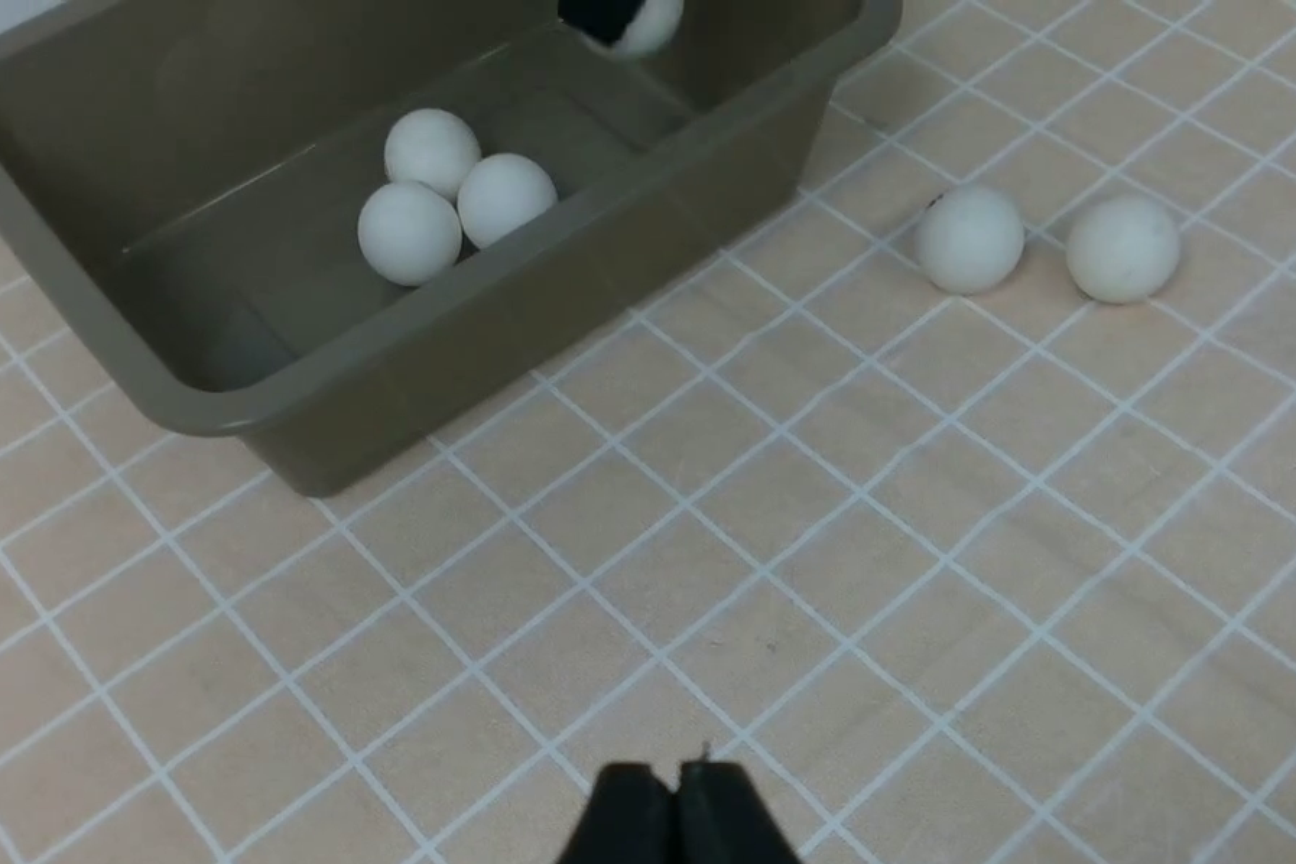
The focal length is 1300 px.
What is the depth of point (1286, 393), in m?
0.473
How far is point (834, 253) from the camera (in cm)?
52.6
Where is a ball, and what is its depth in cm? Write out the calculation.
Pixel: (968, 233)
Edges: (920, 265), (1019, 215)
Size in the image = √((1019 - 920)² + (265 - 215)²) = 111 px
Actual size ≈ 4.0 cm
Depth = focal length · actual size / size in the image = 1300 · 4.0 / 111 = 46.8 cm
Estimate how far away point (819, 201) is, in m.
0.544
